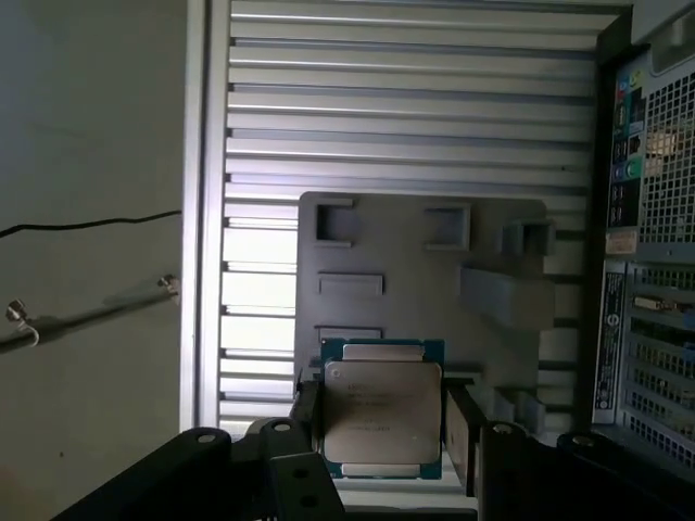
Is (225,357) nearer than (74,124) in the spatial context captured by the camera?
Yes

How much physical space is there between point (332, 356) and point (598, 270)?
11.93 inches

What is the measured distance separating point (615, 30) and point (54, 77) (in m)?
1.399

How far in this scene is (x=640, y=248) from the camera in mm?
319

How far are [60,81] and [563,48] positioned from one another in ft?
4.411

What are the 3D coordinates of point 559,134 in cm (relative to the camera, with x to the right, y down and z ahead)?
(18.7, -11.6, 37.6)

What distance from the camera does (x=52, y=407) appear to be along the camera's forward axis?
1.255 m

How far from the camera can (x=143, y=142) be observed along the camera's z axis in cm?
120.9

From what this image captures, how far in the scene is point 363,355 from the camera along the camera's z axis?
15.9 cm

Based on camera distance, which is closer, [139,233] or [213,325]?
[213,325]

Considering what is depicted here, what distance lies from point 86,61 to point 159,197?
43.2 centimetres

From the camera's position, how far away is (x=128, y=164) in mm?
1212

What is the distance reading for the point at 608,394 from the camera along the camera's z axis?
0.365 meters

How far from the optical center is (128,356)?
124.2 cm

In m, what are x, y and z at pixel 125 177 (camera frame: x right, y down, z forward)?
(-0.635, -0.252, 1.214)

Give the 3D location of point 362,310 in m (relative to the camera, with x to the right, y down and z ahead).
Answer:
(0.012, 0.040, 0.379)

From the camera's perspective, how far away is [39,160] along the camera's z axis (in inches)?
47.76

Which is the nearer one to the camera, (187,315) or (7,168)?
(187,315)

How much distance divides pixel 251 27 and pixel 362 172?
0.160 meters

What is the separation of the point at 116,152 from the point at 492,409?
4.036 ft

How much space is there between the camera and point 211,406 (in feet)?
1.287
